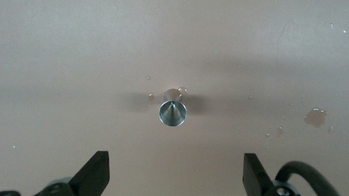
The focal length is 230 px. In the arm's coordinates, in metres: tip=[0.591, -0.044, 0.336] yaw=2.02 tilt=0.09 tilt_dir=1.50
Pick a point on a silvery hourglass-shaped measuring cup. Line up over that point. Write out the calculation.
Silvery hourglass-shaped measuring cup: at (172, 112)
Where the gripper would land: (174, 85)
Error right in the image ≈ -0.003 m
Error up in the image ≈ -0.027 m
Image right, in the arm's axes = (cos(yaw), sin(yaw)) = (cos(2.02), sin(2.02)) = (-0.434, 0.901)
Image up, in the arm's axes = (-sin(yaw), cos(yaw)) = (-0.901, -0.434)
Move = error right * image right + error up * image up = -0.003 * (-0.434, 0.901) + (-0.027) * (-0.901, -0.434) = (0.026, 0.009) m
Goal = tip + move = (0.591, -0.044) + (0.026, 0.009) = (0.617, -0.035) m
Length of the move = sqrt(0.026^2 + 0.009^2) = 0.028 m
Lined up before moving (within 0.02 m)? 0.028 >= 0.02, so no
